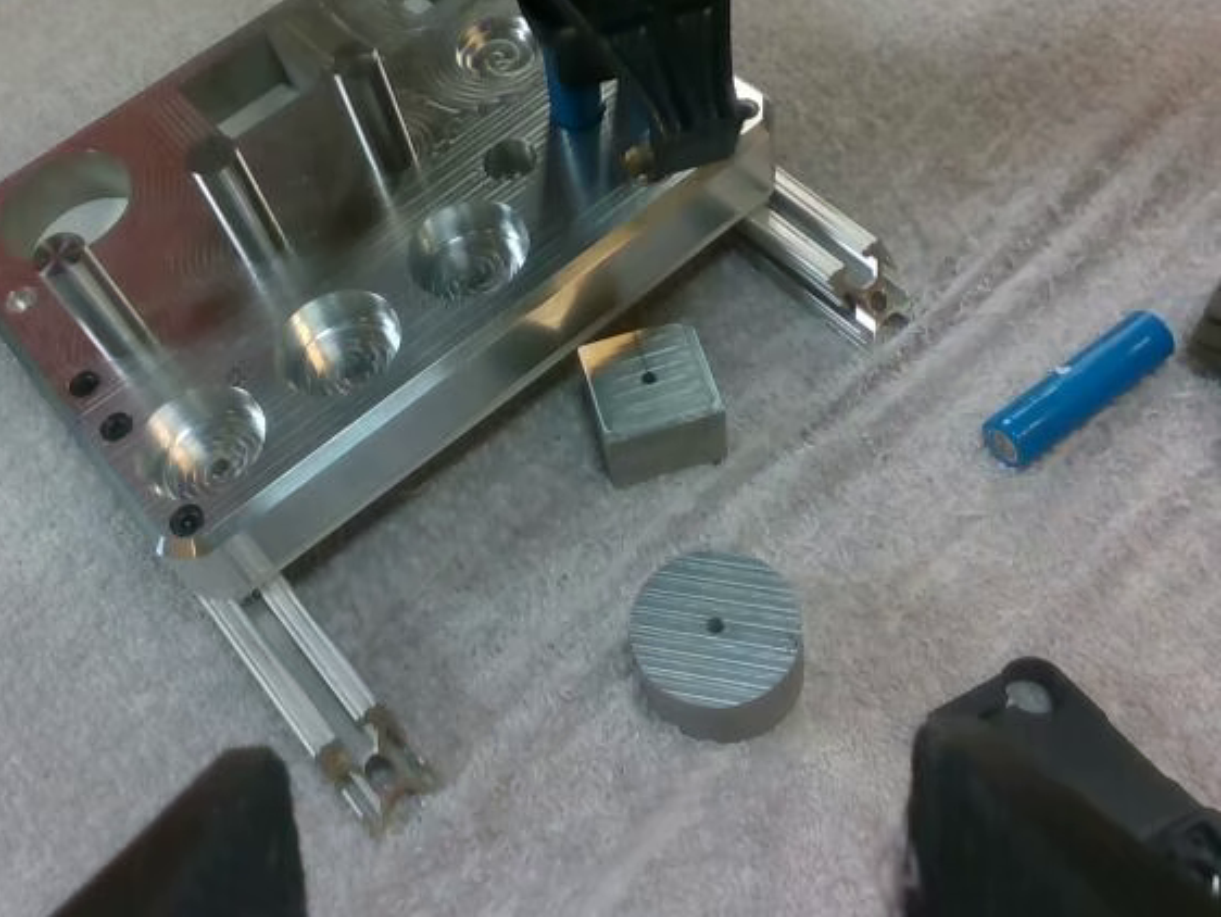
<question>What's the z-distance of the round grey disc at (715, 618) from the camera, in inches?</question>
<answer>15 in</answer>
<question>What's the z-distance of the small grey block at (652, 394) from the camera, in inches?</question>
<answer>17 in</answer>
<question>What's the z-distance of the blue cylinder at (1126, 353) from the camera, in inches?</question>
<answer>17 in</answer>
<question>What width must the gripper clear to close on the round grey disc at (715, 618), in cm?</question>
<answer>5 cm</answer>
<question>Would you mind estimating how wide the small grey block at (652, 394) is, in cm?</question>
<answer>4 cm</answer>
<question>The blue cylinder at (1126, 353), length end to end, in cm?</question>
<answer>7 cm</answer>
